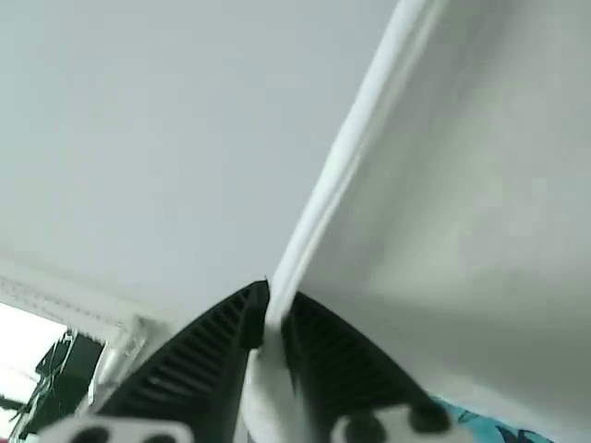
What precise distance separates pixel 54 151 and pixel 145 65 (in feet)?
0.50

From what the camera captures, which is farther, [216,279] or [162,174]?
[216,279]

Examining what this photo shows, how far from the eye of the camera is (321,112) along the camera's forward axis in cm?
43.8

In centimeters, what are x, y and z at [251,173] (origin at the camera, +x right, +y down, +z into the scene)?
(-4.8, -5.6, 48.0)

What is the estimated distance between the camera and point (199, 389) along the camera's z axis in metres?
0.09

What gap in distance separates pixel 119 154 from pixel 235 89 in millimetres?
154

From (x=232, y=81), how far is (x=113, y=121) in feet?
0.45

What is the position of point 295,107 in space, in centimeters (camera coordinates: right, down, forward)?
(0.3, -12.0, 43.5)

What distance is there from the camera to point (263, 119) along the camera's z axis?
444 millimetres

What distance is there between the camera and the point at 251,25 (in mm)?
391

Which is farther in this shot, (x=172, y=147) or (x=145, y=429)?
(x=172, y=147)

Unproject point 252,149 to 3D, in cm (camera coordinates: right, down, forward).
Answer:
(-4.6, -8.2, 46.3)

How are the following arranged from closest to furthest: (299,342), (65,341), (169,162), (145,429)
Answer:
(145,429) → (299,342) → (169,162) → (65,341)

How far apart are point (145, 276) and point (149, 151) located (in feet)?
0.64

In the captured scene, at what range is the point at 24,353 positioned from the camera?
71.0cm

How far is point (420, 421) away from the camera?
74 millimetres

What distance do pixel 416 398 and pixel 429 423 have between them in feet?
0.04

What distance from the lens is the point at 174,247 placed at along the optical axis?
0.55m

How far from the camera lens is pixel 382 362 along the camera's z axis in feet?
0.31

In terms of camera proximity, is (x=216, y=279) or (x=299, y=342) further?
(x=216, y=279)

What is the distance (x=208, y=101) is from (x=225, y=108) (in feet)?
0.06

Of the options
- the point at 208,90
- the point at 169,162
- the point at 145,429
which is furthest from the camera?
the point at 169,162

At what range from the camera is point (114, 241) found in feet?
1.77
